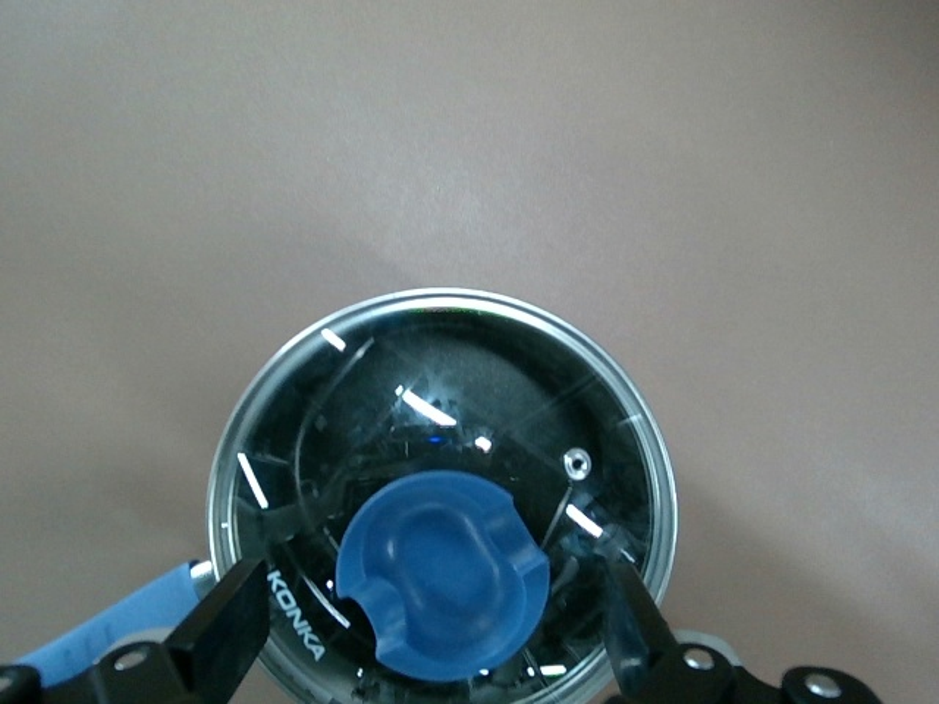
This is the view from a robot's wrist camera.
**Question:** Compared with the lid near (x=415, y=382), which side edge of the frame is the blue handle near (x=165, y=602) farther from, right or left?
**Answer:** right

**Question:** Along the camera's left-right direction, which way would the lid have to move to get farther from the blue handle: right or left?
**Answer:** right

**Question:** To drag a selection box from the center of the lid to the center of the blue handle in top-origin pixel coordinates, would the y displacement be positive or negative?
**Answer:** positive

